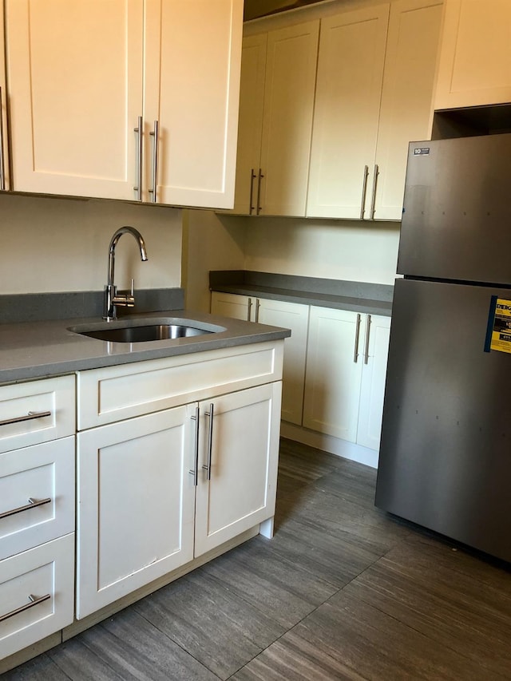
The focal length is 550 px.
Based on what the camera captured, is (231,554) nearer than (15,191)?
No

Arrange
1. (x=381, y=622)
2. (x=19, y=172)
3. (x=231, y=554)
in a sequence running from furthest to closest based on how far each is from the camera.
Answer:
(x=231, y=554) > (x=381, y=622) > (x=19, y=172)

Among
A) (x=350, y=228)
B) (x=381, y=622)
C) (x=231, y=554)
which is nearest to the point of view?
(x=381, y=622)

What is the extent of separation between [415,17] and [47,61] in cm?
195

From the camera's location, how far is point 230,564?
208 cm

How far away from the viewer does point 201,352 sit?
69.7 inches

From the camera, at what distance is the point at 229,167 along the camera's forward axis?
2.11 m

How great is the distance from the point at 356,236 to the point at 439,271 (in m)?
1.26

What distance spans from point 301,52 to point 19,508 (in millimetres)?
2843

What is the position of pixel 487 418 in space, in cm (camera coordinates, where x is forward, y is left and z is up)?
(207, -87, -29)

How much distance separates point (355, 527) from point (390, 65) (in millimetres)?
2266

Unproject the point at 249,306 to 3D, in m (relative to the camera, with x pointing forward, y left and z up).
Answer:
(3.46, 0.04, 0.21)

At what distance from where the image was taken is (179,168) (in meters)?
1.95

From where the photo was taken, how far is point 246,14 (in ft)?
10.5

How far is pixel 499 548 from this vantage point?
2.10 metres

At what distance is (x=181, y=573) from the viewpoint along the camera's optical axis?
1974mm

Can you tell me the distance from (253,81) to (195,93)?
164 cm

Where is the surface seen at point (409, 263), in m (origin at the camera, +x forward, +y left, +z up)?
(2.22, -0.62, 0.31)

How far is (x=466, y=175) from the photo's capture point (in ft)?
6.64

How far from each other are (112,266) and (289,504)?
1.36m

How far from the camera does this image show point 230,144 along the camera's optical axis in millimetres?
2098

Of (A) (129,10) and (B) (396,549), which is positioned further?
(B) (396,549)
